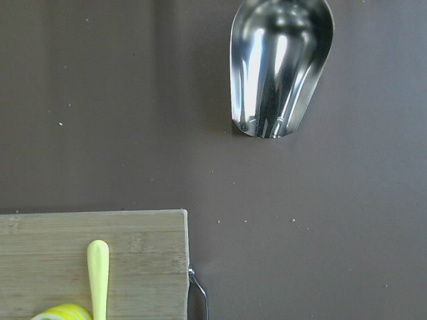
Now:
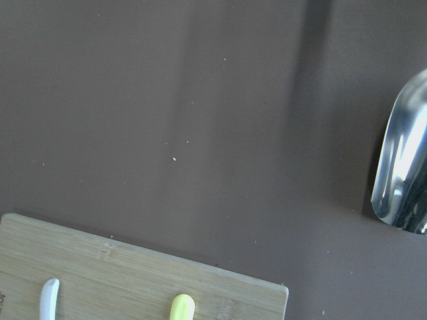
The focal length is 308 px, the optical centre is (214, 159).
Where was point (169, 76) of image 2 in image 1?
[36, 45]
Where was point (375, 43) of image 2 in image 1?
out of view
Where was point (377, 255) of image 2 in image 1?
[250, 163]
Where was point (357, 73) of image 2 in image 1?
[205, 14]
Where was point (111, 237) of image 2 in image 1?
[17, 212]
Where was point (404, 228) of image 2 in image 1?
[263, 136]
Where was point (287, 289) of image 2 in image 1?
[185, 210]
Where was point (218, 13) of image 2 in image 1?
out of view
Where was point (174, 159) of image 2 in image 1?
[61, 123]
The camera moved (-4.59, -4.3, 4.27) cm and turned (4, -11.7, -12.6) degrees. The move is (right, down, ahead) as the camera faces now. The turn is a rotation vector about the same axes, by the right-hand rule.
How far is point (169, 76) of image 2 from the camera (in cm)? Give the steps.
In image 1: (36, 45)
Lens distortion: small
Corrected for the turn = (36, 45) rotated by (-4, 11.7, 12.6) degrees = (138, 51)
Parallax in x = 138 − 169 = -31 px
Pixels from centre = 138 − 214 = -76 px
Depth = (focal length × move right − pixels from centre × move ahead) / parallax = (308 × (-4.59) − (-76) × 4.27) / (-31) = (-1413.72 − (-324.52)) / (-31) = -1089.2 / (-31) = 35.1 cm
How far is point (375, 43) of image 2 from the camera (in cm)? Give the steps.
In image 1: out of view, so can't triangulate
Estimated depth ≈ 29.6 cm
